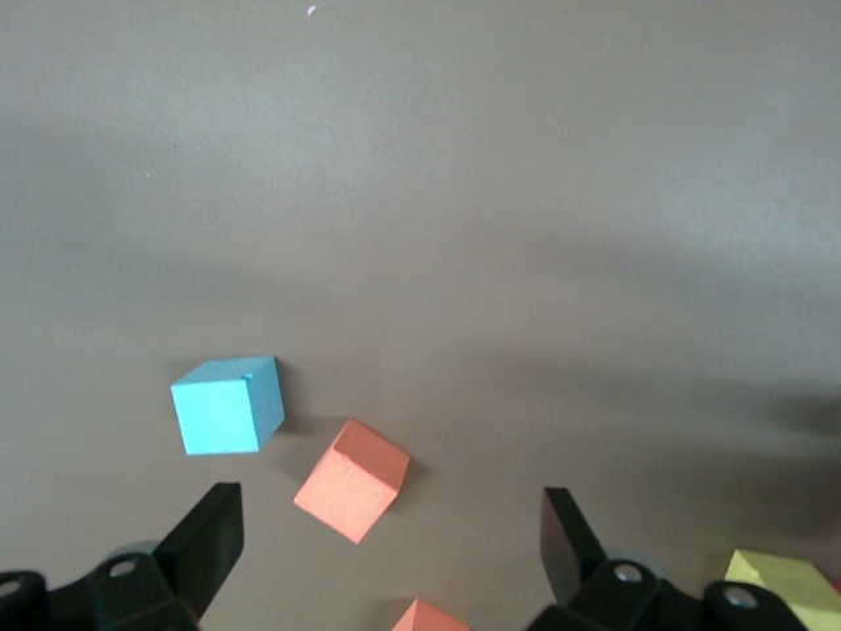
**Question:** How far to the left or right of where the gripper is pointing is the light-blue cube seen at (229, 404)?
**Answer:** left 13.9 cm

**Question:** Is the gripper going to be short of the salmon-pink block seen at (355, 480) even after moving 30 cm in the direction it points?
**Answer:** no

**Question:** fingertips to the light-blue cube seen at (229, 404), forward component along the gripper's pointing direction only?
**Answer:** 22.1 cm

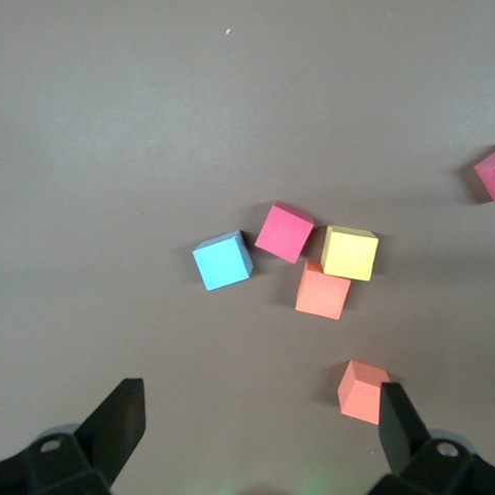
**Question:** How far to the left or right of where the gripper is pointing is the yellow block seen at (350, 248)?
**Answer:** right 9.2 cm

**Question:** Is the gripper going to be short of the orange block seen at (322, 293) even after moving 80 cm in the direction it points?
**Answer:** no

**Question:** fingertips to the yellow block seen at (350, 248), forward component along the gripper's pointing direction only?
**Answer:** 37.2 cm

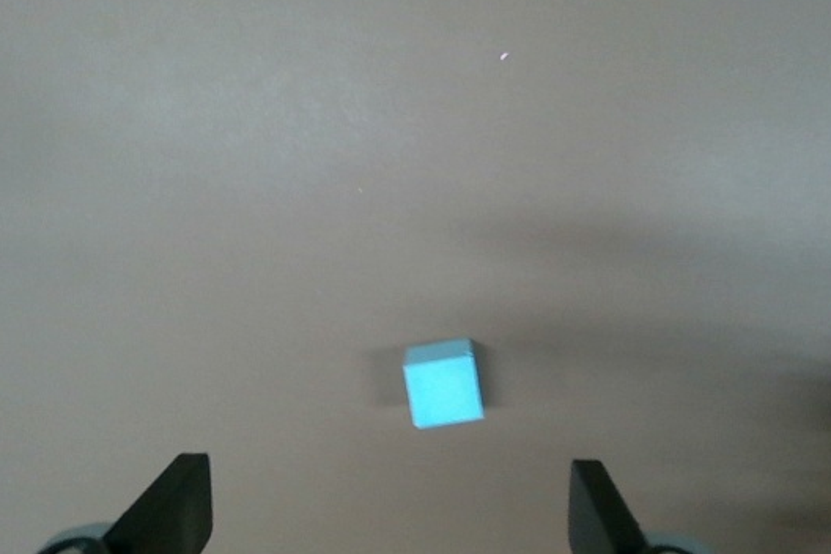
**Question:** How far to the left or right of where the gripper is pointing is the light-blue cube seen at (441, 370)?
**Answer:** right 2.0 cm

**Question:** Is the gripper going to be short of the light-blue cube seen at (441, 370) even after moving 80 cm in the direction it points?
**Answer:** no

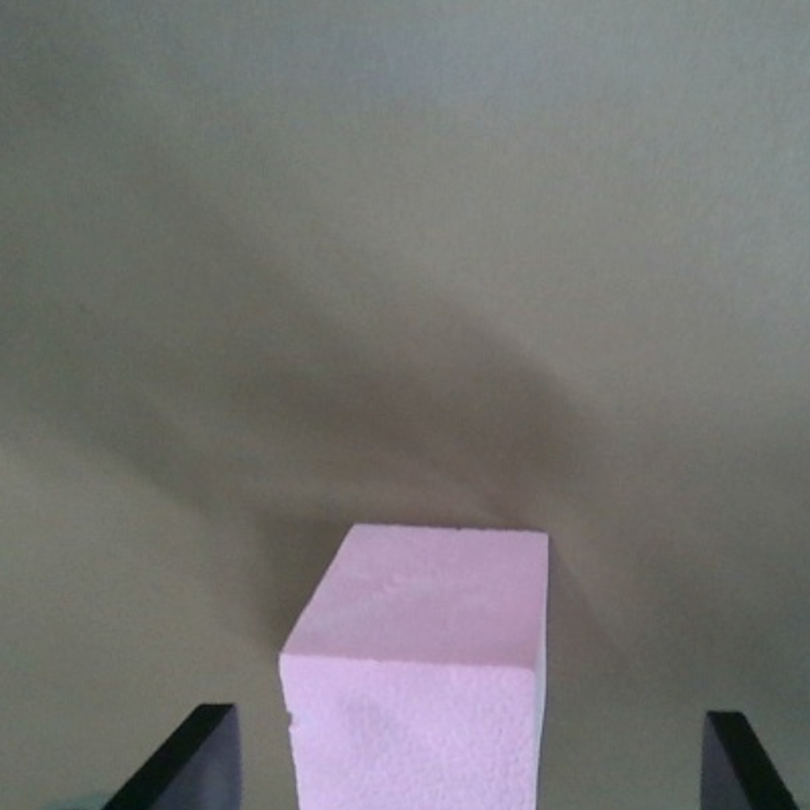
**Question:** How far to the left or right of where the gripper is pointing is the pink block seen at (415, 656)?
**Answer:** left 1.3 cm

